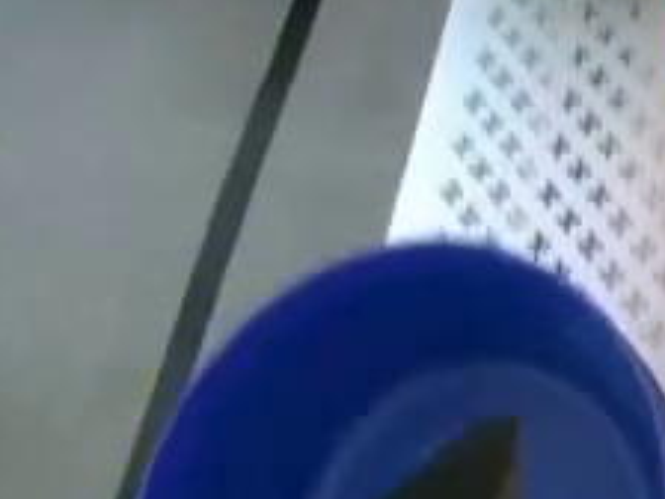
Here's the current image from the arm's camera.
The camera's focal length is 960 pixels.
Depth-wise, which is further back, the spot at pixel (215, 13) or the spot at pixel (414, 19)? The spot at pixel (215, 13).
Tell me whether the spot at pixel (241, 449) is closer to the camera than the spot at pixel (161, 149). Yes.
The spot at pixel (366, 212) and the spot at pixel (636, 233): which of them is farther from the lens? The spot at pixel (366, 212).
